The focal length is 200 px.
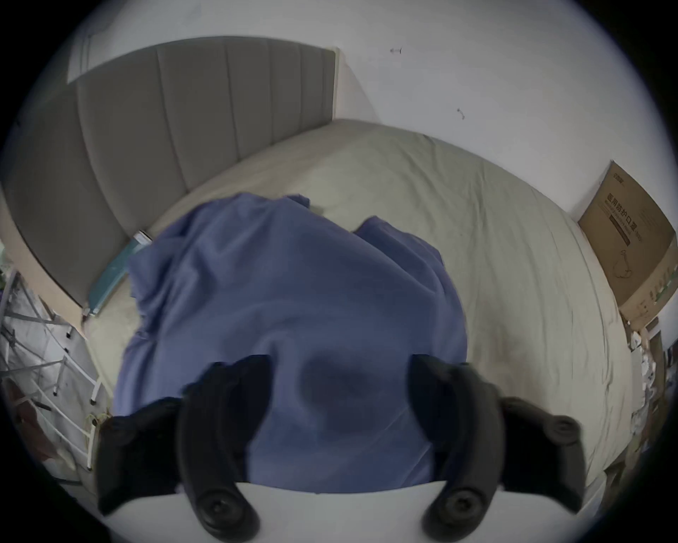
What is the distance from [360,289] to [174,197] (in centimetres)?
39.9

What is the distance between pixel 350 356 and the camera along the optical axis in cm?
15.1

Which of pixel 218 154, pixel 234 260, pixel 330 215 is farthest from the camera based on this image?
pixel 218 154

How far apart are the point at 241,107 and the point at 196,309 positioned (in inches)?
18.39

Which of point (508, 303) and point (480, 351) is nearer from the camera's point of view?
point (480, 351)

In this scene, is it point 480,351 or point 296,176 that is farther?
point 296,176

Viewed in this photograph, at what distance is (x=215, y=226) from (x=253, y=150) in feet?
1.212

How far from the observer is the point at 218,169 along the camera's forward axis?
14.52 inches

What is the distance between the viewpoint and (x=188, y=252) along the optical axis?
0.190 m

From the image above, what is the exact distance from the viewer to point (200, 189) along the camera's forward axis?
32.8cm

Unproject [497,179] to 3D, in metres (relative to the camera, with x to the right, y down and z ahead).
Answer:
(0.548, -0.322, 0.507)

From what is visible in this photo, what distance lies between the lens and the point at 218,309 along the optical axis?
166 mm

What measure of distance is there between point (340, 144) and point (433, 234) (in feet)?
1.322

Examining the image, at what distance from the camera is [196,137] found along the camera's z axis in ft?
0.897

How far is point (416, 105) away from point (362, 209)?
31.51 inches

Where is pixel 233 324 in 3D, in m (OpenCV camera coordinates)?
(-0.094, 0.046, 0.159)

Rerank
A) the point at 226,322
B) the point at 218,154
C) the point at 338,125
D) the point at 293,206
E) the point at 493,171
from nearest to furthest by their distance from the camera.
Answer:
1. the point at 226,322
2. the point at 293,206
3. the point at 218,154
4. the point at 493,171
5. the point at 338,125

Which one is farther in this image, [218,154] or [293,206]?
[218,154]

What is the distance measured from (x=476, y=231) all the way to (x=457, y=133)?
2.417 feet

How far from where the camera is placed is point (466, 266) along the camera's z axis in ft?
0.787

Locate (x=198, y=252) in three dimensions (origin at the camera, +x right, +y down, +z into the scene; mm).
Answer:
(-155, -22, 187)

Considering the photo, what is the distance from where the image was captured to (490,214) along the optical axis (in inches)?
13.29

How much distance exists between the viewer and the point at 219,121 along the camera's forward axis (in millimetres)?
302
